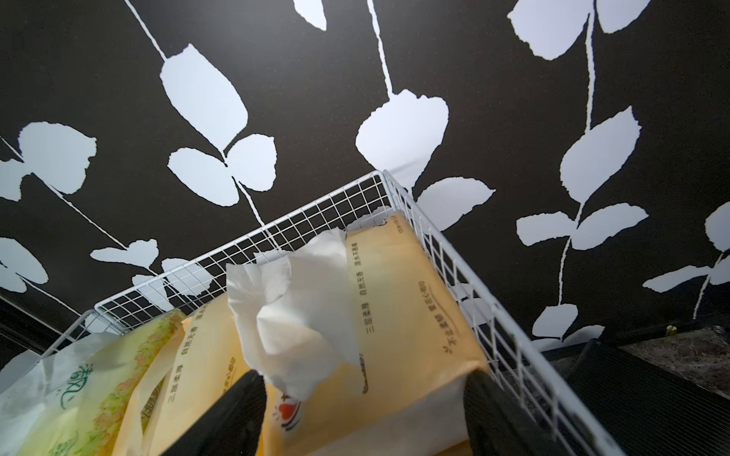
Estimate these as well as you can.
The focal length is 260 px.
> how much do i slide the jaws over and up or down so they're lined up on the pale yellow tissue pack at (80,421)
Use inches. Leave out the unit. Use signs: + is left and down.
6.2, 2.4
> How far forward, along the gripper's axis, is the pale yellow tissue pack at (80,421) from the tips of the jaws, in inches? Leave out the unit.
0.7
